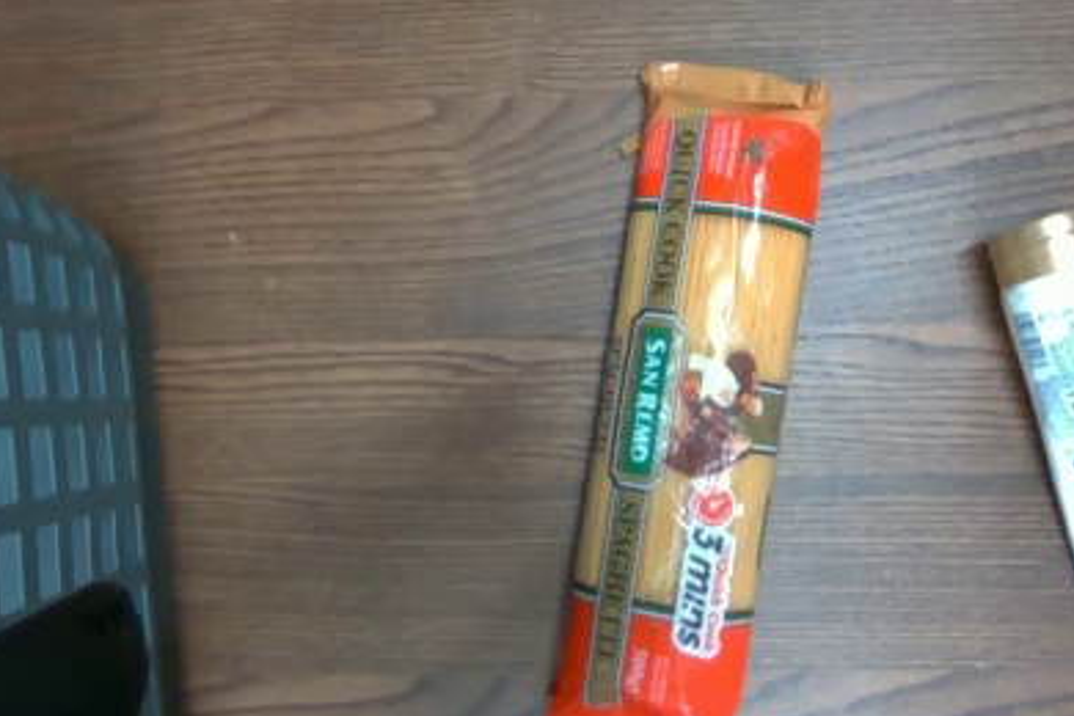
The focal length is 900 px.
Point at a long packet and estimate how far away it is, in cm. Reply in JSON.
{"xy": [695, 386], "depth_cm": 40.1}
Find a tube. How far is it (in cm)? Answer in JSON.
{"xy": [1061, 298], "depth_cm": 38.7}
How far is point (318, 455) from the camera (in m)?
0.45
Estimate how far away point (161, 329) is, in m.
0.46
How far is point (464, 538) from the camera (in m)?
0.44
